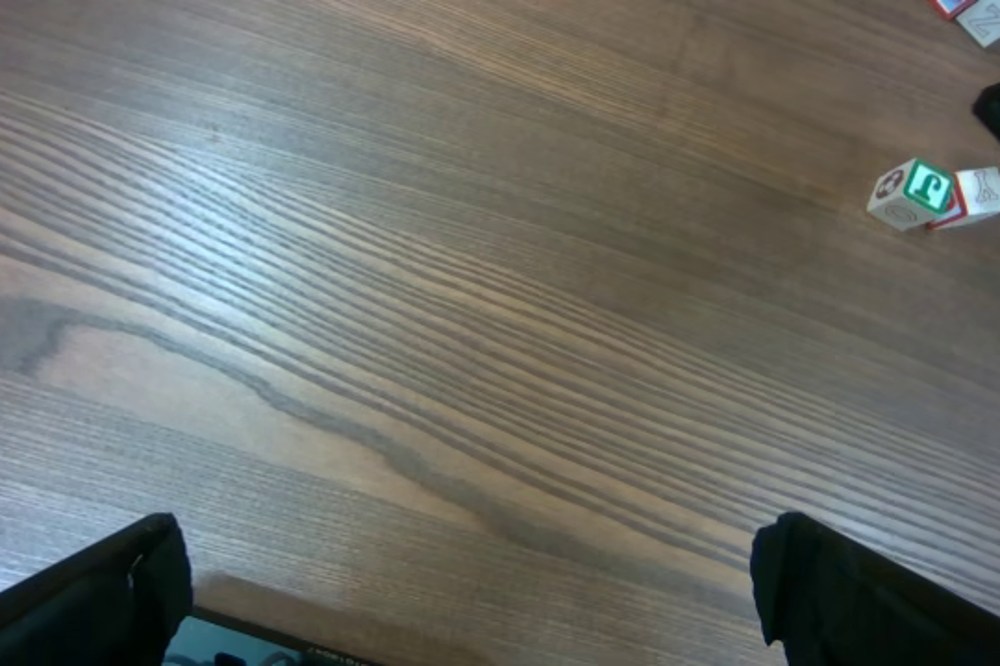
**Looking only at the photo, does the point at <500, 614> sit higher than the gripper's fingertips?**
no

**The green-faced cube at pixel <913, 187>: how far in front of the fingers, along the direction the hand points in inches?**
roughly 12.0 inches

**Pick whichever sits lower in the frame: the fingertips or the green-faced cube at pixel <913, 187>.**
the fingertips

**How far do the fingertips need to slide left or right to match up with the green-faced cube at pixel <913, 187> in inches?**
10.6 inches to the right

